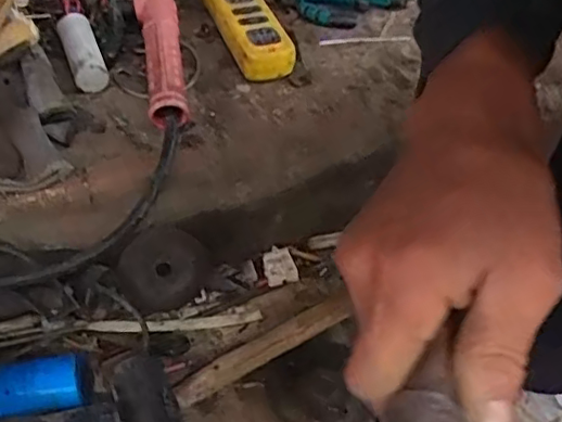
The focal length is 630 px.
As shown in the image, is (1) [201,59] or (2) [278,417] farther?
(1) [201,59]

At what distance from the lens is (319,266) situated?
707 mm

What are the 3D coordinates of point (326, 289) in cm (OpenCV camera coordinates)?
(4.9, 8.5, 68.9)

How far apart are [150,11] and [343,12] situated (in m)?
0.233

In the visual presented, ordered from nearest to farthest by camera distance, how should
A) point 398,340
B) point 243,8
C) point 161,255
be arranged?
point 398,340 → point 161,255 → point 243,8

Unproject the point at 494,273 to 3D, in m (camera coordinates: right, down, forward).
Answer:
(0.076, 0.023, 0.231)

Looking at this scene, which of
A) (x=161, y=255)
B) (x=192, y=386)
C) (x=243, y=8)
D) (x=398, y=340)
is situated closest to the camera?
(x=398, y=340)

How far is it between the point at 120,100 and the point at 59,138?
7.8 cm

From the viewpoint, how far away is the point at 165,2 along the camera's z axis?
705mm

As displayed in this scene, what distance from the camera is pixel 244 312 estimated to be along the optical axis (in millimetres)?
659

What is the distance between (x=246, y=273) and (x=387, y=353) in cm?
46.9

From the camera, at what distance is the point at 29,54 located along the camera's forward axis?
60.8 centimetres

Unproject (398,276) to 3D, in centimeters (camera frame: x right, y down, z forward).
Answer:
(4.2, 2.3, 22.9)

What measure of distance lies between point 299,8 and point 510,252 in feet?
1.949

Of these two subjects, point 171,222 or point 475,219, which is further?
point 171,222

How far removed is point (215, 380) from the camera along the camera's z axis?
0.581m

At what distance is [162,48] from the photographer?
2.080ft

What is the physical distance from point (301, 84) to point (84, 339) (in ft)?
1.121

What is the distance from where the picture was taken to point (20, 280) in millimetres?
544

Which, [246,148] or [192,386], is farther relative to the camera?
[246,148]

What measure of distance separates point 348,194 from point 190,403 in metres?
0.275

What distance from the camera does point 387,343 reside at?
231mm

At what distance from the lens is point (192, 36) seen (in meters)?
0.732
